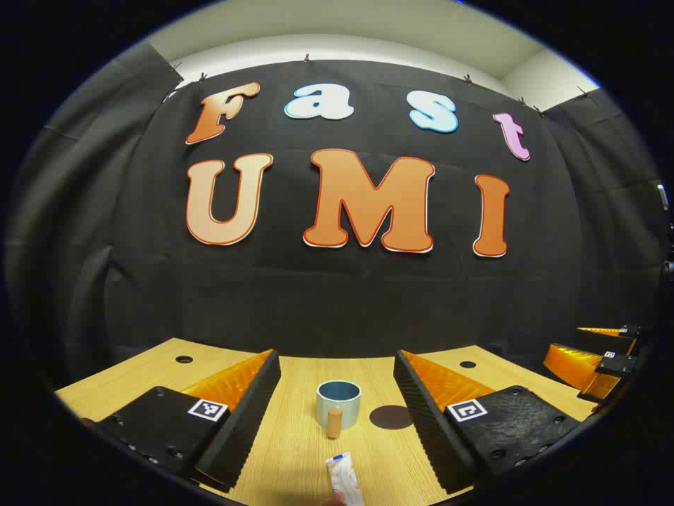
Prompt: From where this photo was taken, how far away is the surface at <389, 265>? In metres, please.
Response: The camera is 0.642 m from the surface at <389, 265>.

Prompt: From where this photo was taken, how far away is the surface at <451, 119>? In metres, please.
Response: The camera is 0.632 m from the surface at <451, 119>.

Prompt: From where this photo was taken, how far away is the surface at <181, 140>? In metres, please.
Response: The camera is 0.618 m from the surface at <181, 140>.

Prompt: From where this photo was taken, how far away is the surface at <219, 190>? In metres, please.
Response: The camera is 0.620 m from the surface at <219, 190>.

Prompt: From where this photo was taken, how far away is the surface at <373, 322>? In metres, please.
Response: The camera is 0.639 m from the surface at <373, 322>.

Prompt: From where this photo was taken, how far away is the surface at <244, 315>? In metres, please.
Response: The camera is 0.629 m from the surface at <244, 315>.

